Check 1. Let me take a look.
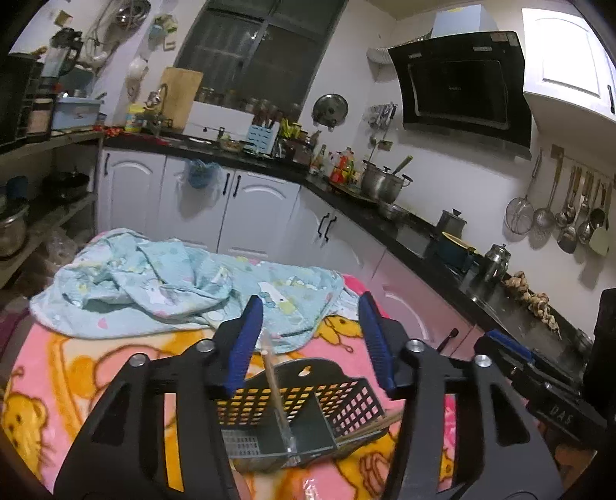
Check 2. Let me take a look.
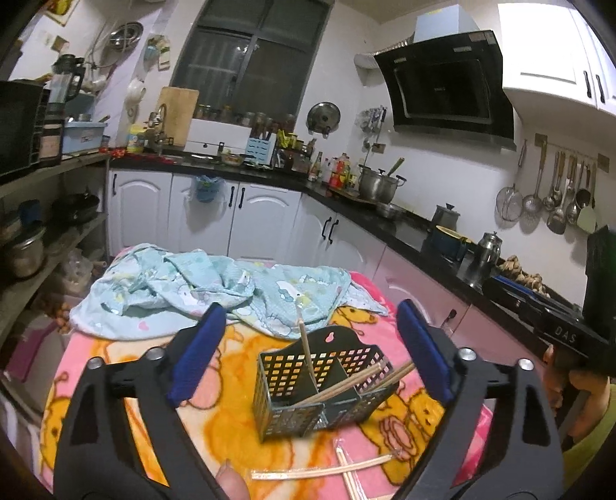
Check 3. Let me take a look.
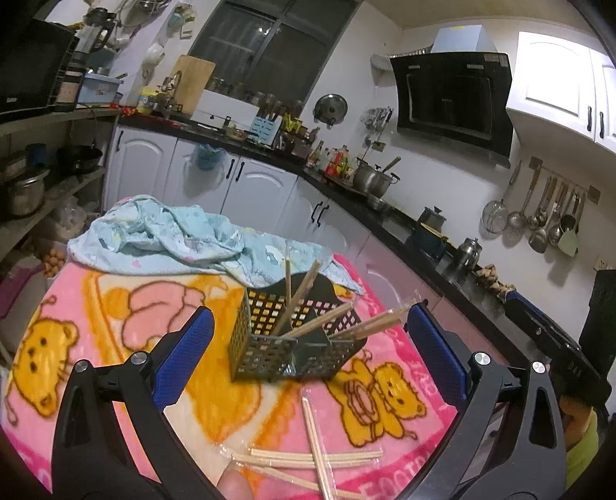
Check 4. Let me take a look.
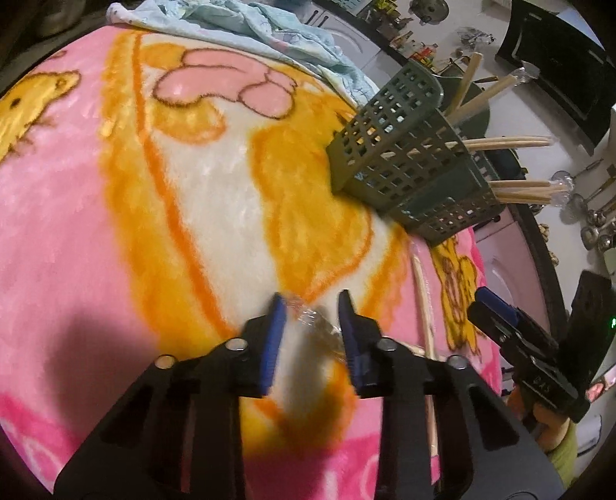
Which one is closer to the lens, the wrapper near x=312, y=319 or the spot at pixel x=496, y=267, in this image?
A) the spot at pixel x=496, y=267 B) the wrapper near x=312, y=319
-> B)
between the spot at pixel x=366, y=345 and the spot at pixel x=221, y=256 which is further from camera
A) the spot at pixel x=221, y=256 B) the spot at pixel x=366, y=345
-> A)
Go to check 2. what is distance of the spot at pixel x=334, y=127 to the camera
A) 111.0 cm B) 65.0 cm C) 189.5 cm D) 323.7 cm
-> C)
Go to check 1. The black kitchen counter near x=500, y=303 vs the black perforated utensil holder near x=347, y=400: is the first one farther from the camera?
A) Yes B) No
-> A)
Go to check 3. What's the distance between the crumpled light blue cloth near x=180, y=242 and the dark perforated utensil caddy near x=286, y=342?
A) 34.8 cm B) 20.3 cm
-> A)
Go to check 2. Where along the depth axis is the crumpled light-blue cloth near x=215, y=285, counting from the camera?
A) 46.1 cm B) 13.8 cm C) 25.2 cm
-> A)
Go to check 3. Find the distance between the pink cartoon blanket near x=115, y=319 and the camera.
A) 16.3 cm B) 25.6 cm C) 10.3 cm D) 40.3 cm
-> B)
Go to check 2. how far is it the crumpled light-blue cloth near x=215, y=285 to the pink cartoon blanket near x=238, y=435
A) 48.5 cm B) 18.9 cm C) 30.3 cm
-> C)
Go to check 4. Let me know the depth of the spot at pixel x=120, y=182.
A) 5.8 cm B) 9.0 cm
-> B)
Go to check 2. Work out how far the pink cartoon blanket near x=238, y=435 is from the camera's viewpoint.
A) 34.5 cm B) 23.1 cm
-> B)
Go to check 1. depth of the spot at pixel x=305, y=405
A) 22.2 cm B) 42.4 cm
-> A)
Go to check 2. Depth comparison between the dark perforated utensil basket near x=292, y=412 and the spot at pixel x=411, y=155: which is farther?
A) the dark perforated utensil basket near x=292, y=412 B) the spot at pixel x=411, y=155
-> B)
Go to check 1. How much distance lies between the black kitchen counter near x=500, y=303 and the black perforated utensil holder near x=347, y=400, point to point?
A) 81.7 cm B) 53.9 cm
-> B)
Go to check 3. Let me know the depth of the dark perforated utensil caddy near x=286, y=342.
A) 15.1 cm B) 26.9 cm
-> B)
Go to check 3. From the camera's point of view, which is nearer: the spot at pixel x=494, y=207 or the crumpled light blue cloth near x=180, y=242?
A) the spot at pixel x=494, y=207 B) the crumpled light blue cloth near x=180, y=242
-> B)
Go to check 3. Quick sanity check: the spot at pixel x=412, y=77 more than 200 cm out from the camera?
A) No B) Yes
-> A)
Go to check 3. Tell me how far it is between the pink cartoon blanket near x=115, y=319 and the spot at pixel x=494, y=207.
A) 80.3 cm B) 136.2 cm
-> B)
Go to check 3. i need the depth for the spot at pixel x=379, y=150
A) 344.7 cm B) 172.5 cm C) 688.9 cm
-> B)
